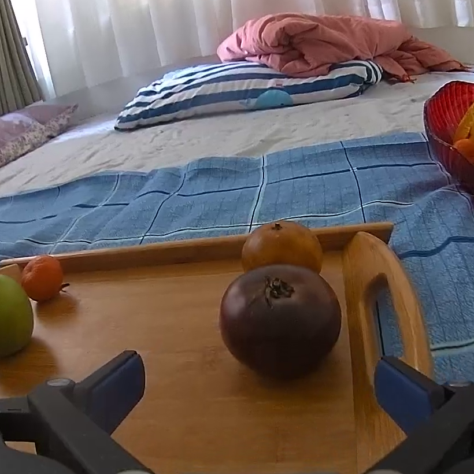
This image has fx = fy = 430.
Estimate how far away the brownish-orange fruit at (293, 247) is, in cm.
29.2
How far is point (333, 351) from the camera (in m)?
0.235
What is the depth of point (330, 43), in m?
0.983
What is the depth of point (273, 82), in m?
1.004
